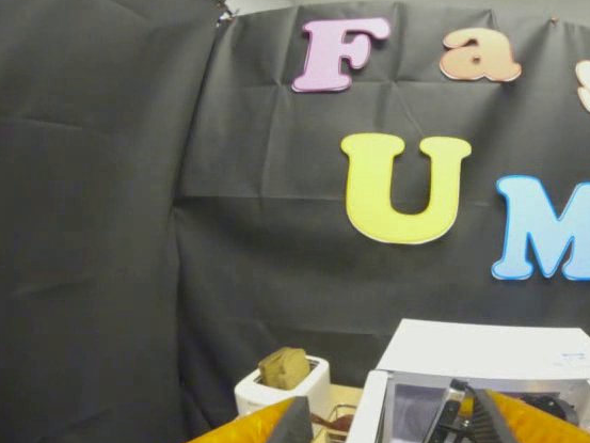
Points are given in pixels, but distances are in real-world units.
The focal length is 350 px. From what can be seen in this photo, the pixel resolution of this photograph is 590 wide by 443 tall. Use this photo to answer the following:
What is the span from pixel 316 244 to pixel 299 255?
0.06 meters

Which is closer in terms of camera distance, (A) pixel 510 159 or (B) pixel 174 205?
(A) pixel 510 159

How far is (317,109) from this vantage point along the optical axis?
951 millimetres

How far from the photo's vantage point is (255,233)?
948 mm

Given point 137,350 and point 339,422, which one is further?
point 137,350

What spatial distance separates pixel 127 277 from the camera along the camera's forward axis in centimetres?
80.1

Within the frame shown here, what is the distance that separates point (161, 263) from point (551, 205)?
1.10 m

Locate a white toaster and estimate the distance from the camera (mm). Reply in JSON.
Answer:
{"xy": [277, 386], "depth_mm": 592}

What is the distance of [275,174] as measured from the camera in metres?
0.96

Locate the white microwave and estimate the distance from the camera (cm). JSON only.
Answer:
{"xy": [501, 358], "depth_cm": 45.7}

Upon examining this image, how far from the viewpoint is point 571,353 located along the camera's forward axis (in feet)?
1.36

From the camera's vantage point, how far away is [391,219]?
34.06 inches

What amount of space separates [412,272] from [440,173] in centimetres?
31.3

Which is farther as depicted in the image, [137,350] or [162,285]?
[162,285]

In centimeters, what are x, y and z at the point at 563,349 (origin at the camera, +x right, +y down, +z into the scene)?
(48.0, 27.0, 43.8)

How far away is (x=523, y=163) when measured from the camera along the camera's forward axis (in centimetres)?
76.7

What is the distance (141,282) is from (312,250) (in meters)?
0.48

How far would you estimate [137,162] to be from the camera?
842 millimetres

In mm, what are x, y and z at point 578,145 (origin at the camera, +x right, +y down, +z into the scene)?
(777, -274, 697)
